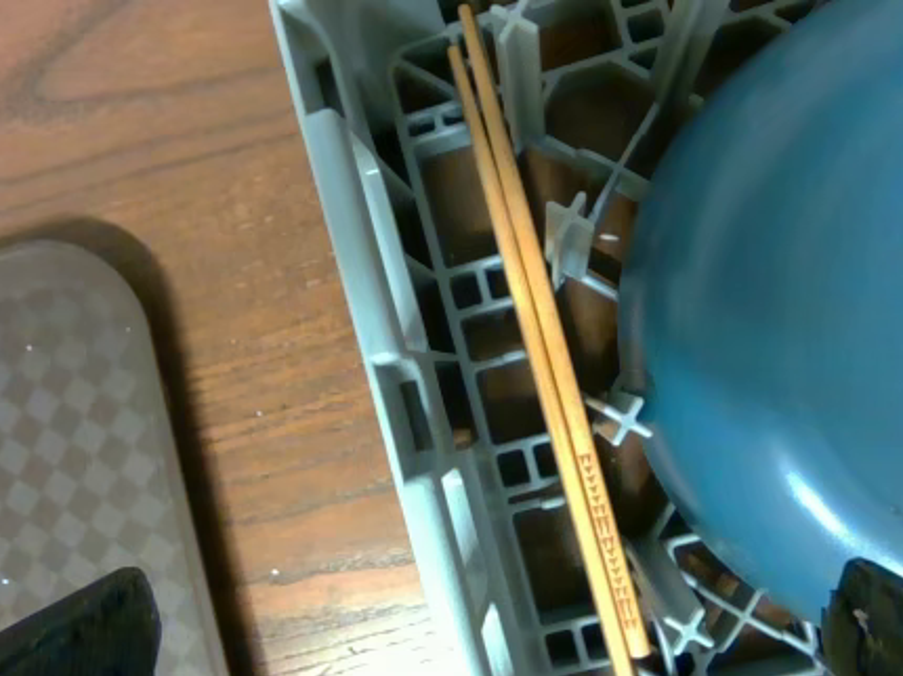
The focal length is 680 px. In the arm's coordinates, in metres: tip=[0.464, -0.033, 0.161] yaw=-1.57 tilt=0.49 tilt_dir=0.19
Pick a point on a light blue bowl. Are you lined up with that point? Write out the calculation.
Light blue bowl: at (891, 276)
Going straight down, the gripper lands at: (524, 494)
Offset right in the picture: about 0.088 m
Offset up in the picture: about 0.061 m
Picture right, in the arm's axes = (cos(yaw), sin(yaw)) = (cos(-1.57), sin(-1.57)) = (0.001, -1.000)
Picture up, in the arm's axes = (-sin(yaw), cos(yaw)) = (1.000, 0.001)
Move = offset right * picture right + offset up * picture up = 0.088 * (0.001, -1.000) + 0.061 * (1.000, 0.001) = (0.061, -0.088) m
Target = tip + move = (0.464, -0.033) + (0.061, -0.088) = (0.525, -0.121) m
Length of the move = sqrt(0.061^2 + (-0.088)^2) = 0.107 m
Lined up (within 0.02 m)? 0.107 >= 0.02, so no
